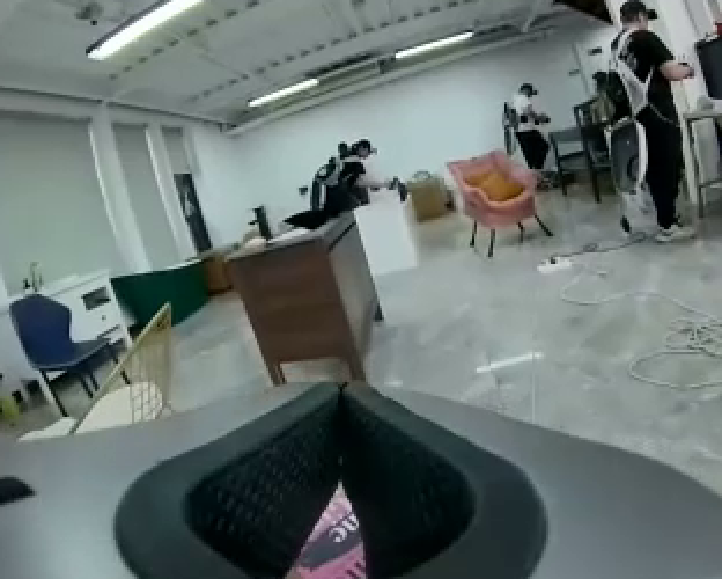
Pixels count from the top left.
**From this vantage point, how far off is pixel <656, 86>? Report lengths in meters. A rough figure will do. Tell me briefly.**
That's 1.5 meters.

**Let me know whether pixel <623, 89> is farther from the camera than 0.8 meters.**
yes

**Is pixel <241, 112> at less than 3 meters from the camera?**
no

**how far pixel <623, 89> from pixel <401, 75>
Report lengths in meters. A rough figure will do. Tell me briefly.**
Just about 3.1 meters.

